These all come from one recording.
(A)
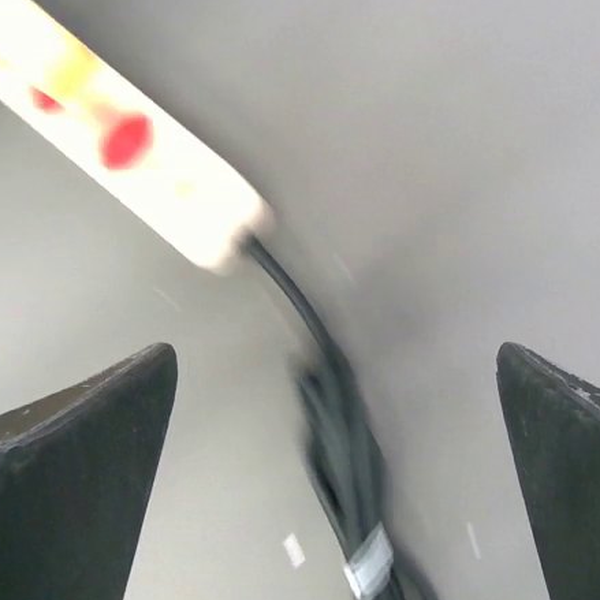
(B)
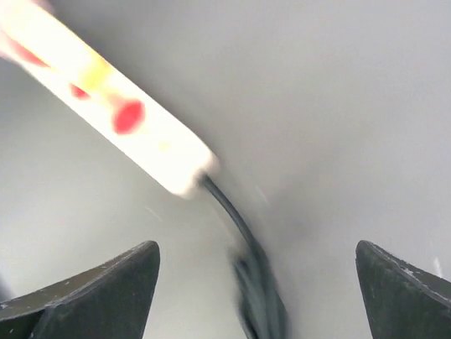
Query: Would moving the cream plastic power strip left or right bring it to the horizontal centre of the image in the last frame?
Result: right
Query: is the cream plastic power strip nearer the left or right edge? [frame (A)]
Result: left
